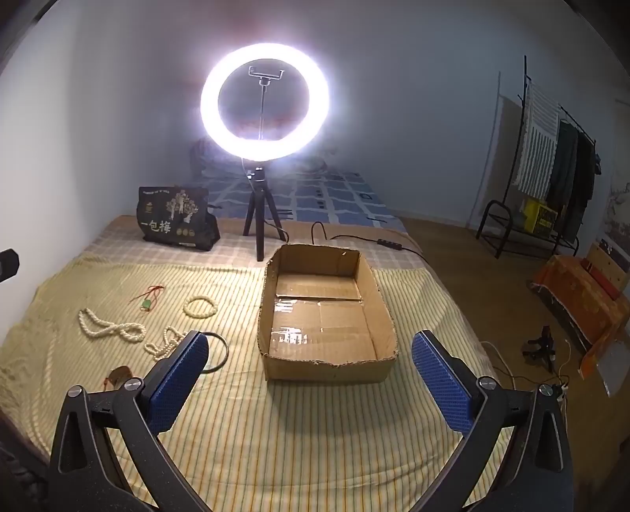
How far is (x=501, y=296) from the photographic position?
1033 millimetres

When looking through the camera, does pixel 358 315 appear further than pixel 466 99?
No

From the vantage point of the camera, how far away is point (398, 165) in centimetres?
164.4

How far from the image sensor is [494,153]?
1.477 metres

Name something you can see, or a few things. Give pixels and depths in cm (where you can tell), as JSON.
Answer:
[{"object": "open cardboard box", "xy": [327, 311], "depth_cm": 39.4}, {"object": "clothes rack", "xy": [551, 166]}]

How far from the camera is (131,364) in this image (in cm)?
25.6

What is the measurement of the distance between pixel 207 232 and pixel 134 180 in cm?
49.9

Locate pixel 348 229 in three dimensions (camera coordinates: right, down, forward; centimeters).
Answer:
(11.3, -9.4, 70.1)

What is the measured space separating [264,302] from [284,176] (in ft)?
3.350

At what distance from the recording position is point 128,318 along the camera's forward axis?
32.5 centimetres

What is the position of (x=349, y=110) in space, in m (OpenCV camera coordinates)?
(0.274, -1.058, 1.443)

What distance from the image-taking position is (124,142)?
57.0cm

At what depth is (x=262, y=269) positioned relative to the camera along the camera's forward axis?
0.481 metres

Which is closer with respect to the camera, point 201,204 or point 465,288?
point 201,204

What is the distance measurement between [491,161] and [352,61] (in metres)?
1.407

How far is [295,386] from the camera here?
0.278m

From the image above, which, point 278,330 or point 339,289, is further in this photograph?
point 339,289

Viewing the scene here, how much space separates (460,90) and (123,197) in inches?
87.41
